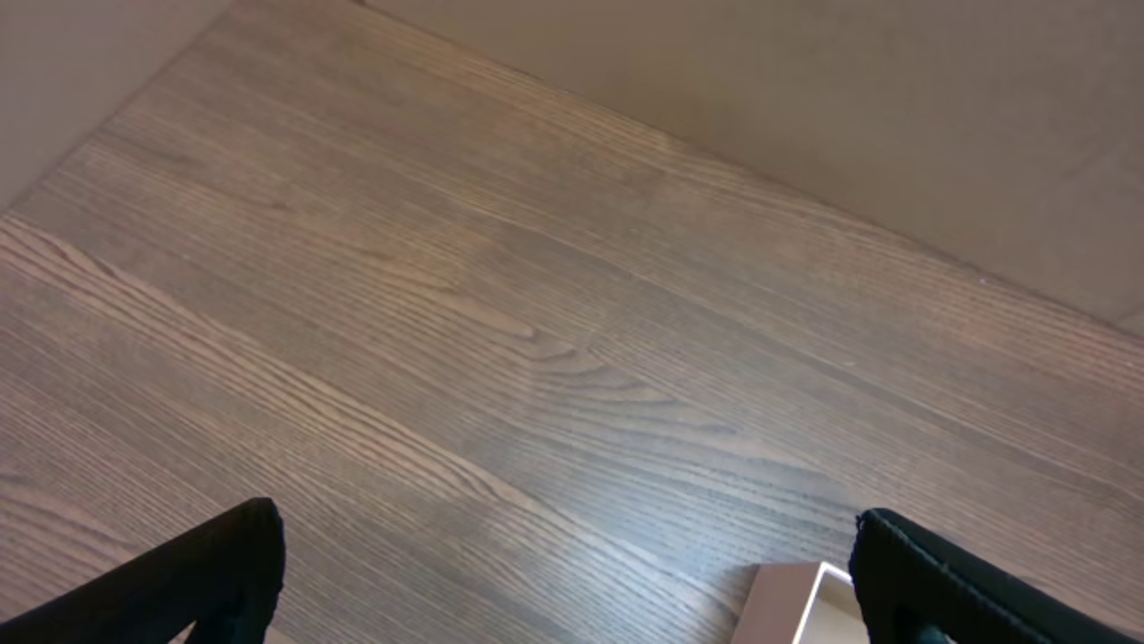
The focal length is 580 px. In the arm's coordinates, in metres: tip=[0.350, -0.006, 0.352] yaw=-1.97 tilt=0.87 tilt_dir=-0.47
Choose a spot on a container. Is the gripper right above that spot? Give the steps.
Container: at (796, 605)
Going straight down, the gripper lands at: (528, 567)
Offset right in the image ≈ 0.159 m
Offset up in the image ≈ -0.022 m
Image right, in the arm's axes = (cos(yaw), sin(yaw)) = (cos(-1.97), sin(-1.97)) = (-0.389, -0.921)
Image up, in the arm's axes = (-sin(yaw), cos(yaw)) = (0.921, -0.389)
Move = offset right * image right + offset up * image up = 0.159 * (-0.389, -0.921) + (-0.022) * (0.921, -0.389) = (-0.082, -0.138) m
New position = tip + move = (0.350, -0.006) + (-0.082, -0.138) = (0.268, -0.144) m
Distance to move = sqrt((-0.082)^2 + (-0.138)^2) = 0.161 m
Lined up (within 0.02 m)? 0.161 >= 0.02, so no
